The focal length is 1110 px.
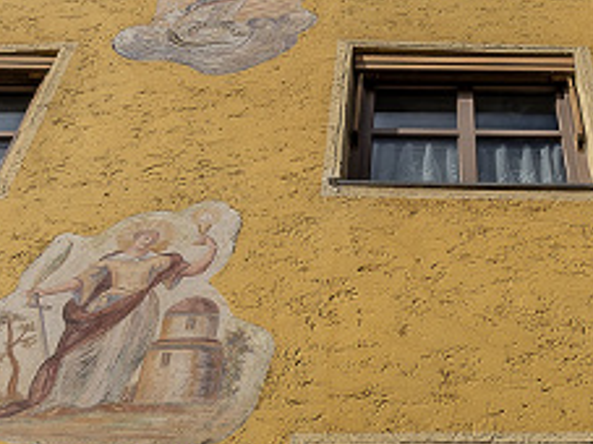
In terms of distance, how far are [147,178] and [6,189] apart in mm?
703

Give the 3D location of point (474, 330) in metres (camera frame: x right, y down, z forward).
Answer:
(0.78, 0.47, 4.87)

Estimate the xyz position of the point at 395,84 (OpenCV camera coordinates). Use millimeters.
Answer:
(598, -825, 6663)

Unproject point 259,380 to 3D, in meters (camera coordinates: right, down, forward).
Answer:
(-0.14, 0.65, 4.76)

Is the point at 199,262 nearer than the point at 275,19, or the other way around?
the point at 199,262

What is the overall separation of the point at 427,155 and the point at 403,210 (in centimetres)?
75

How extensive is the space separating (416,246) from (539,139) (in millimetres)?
1327

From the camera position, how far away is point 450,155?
6.15 m

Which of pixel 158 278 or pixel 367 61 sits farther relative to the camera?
pixel 367 61

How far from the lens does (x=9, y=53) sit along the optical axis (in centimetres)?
697

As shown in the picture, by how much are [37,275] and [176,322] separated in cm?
77

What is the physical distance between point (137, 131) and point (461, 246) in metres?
1.96

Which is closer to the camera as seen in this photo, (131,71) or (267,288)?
(267,288)

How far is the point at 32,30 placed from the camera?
23.5 feet

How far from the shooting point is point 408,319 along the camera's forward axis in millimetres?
4947

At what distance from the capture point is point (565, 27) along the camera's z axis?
675 centimetres

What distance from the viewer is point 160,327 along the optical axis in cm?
502

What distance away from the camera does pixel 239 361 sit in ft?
15.9

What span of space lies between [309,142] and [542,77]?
1.55m

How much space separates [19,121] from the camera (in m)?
6.77

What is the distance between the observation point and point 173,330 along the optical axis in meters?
5.00
